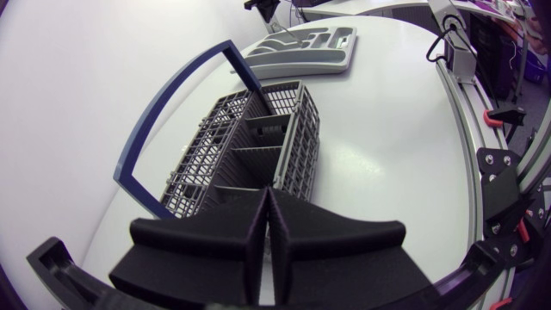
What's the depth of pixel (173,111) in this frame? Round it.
Roughly 75 cm
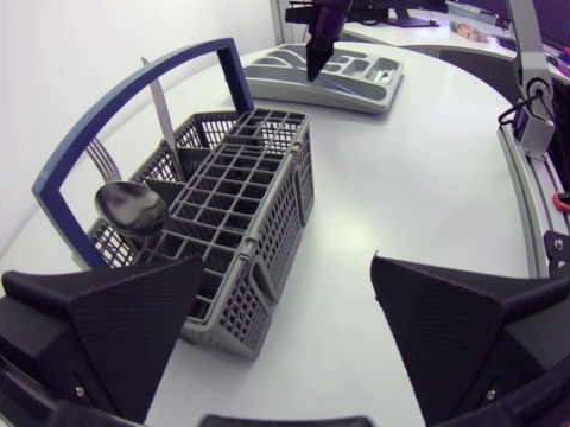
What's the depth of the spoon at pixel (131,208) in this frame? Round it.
Roughly 13 cm
